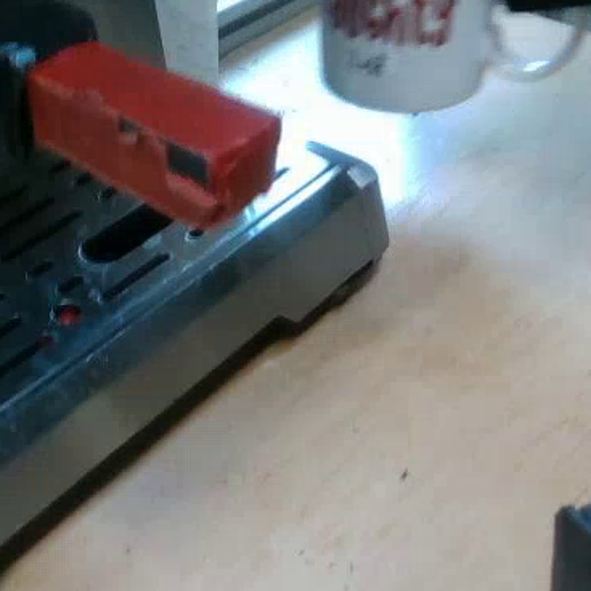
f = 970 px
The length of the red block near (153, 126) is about 5.0 cm.
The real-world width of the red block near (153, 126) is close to 2.4 cm.
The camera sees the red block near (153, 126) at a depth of 16.7 cm.
